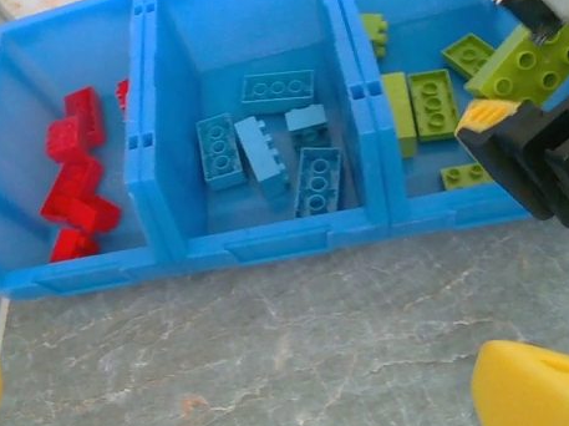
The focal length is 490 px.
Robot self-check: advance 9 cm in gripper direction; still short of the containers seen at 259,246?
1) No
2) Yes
2
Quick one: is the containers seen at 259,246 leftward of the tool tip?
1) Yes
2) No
2
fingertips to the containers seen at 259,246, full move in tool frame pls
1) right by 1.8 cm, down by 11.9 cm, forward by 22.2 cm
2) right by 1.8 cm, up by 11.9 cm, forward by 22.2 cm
1
